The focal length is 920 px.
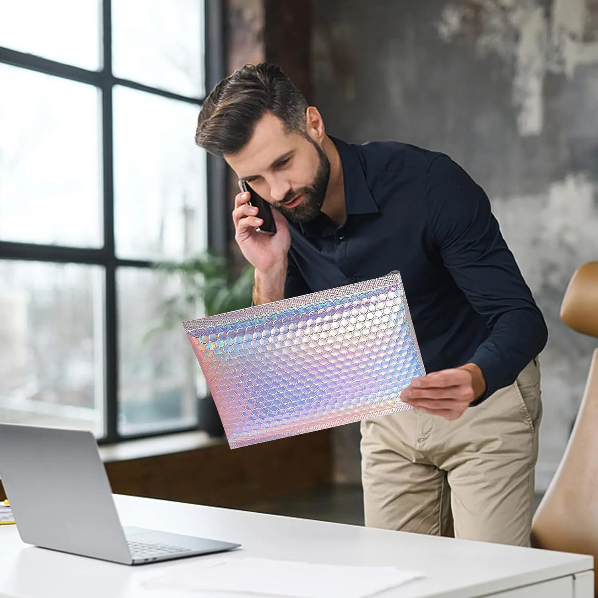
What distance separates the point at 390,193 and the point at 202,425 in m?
3.54

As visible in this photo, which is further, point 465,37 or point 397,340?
point 465,37

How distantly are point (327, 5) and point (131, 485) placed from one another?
11.1 ft

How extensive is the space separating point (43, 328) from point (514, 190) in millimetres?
2748

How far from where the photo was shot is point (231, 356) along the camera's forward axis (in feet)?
4.50

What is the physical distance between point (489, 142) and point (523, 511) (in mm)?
3968

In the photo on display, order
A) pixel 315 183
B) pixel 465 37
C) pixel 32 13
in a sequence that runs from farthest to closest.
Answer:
pixel 465 37 > pixel 32 13 > pixel 315 183

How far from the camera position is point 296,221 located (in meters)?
1.86

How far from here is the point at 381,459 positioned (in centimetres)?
192

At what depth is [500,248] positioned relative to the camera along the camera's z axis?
5.58ft

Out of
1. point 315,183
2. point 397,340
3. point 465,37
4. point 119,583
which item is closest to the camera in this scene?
point 119,583

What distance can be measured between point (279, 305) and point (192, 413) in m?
4.12

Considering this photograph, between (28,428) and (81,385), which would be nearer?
(28,428)

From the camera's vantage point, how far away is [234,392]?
55.0 inches

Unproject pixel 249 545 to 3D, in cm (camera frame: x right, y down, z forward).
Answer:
(-7, 34, 125)

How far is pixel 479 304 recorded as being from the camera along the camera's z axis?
1.68 metres

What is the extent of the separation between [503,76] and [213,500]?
2934 mm

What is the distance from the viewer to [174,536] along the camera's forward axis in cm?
133

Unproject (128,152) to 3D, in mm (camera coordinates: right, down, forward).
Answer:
(-931, -798, 5008)

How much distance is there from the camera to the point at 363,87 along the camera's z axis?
19.2 feet

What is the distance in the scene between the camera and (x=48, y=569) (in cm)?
115

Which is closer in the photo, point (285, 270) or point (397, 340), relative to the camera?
point (397, 340)

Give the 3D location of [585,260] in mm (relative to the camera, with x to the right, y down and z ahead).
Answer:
(1588, -213, 5082)
